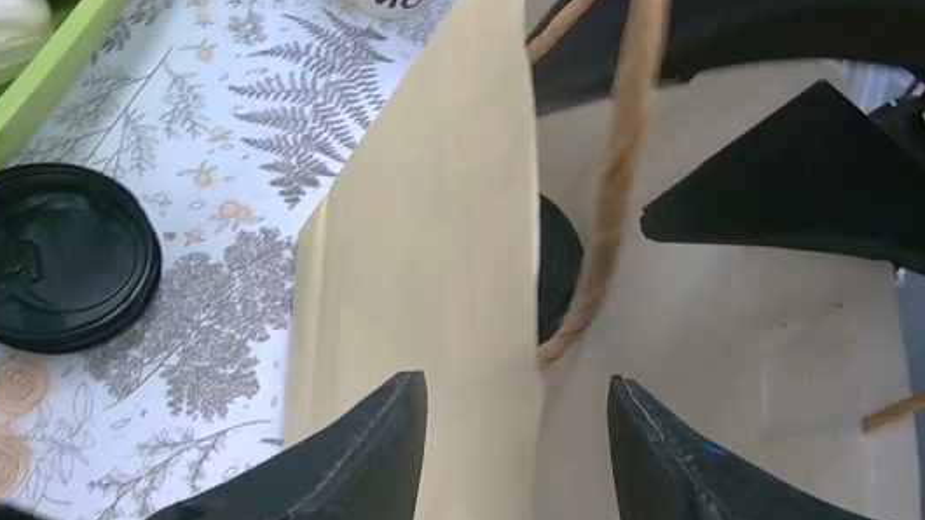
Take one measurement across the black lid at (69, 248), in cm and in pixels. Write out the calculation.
True size ≈ 9.4 cm
Edges: (69, 166), (69, 351)
Apparent size = 351 - 166 = 185 px
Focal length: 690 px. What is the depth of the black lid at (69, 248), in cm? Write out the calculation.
Depth = focal length · true size / apparent size = 690 · 9.4 / 185 = 35.1 cm
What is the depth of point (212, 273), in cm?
39.0
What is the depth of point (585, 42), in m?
0.159
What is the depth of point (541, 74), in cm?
16.5
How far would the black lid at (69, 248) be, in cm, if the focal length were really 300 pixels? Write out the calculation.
Depth = focal length · true size / apparent size = 300 · 9.4 / 185 = 15.2 cm
